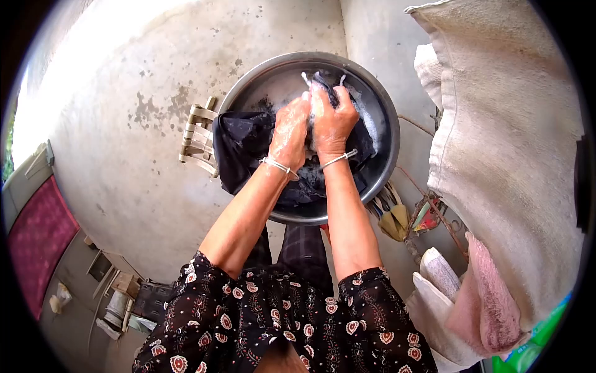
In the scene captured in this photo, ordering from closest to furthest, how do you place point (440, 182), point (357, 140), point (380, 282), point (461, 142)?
1. point (461, 142)
2. point (440, 182)
3. point (380, 282)
4. point (357, 140)

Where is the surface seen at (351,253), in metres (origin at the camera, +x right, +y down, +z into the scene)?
(0.085, 0.107, 0.281)

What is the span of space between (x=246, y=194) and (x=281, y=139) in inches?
3.50

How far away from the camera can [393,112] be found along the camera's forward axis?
0.313 m

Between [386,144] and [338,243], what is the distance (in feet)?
0.760

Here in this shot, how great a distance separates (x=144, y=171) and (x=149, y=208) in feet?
1.142

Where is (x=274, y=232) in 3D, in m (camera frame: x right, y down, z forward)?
(-0.165, 0.340, 1.355)

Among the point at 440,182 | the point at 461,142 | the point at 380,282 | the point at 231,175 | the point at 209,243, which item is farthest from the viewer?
the point at 231,175

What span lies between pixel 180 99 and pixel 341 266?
3.477ft

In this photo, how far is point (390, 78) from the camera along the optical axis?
46.2 centimetres

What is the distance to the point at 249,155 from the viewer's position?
1.156 ft

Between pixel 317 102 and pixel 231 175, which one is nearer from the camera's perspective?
pixel 317 102

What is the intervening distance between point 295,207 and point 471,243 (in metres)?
0.377

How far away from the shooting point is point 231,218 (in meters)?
0.249

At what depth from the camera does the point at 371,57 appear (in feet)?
1.747

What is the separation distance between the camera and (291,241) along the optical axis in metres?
0.615

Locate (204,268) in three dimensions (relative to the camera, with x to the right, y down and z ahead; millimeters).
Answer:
(-125, 111, 218)

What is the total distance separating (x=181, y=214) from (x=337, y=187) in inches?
55.95

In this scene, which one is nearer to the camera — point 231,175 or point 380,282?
point 380,282

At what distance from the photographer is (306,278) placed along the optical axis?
46.7cm

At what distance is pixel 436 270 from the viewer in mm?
194

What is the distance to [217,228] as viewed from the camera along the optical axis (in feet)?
0.825

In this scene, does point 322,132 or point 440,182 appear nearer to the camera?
point 440,182
